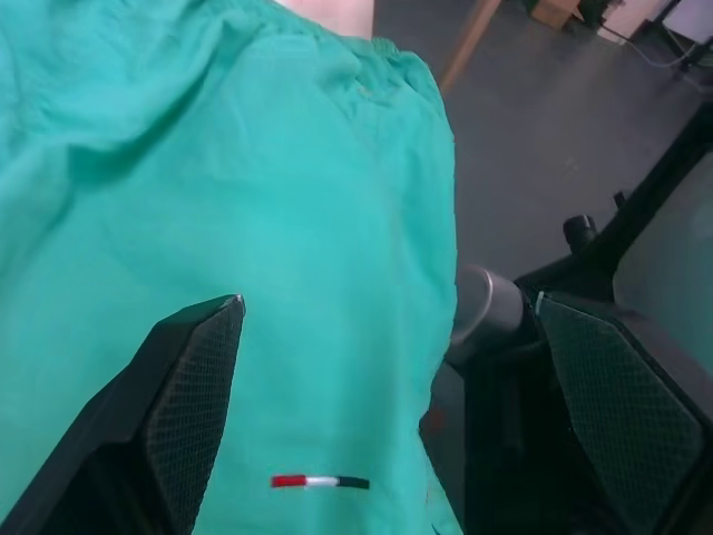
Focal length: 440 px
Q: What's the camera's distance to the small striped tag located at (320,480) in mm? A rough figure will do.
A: 149 mm
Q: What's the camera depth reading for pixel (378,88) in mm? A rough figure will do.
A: 286 mm
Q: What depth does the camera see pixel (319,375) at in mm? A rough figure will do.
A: 166 mm
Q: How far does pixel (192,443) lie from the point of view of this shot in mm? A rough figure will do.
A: 74 mm
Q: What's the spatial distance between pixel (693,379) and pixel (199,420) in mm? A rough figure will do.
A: 81 mm
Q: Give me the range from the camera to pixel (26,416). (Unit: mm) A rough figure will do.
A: 129 mm
